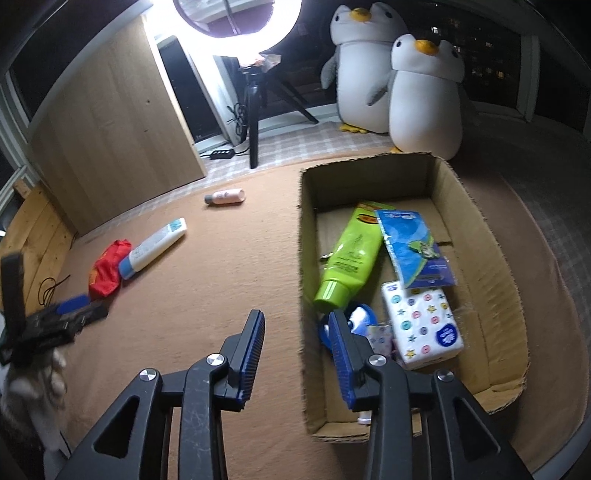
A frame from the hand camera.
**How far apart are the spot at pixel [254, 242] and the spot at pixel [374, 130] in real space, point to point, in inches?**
12.3 inches.

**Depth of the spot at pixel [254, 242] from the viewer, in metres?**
0.294 metres.

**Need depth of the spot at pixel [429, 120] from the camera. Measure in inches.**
9.5 inches.

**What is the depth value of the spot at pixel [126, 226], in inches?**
17.1 inches.

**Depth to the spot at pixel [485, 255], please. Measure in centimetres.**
15.7 centimetres.

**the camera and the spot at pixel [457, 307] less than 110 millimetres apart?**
No.

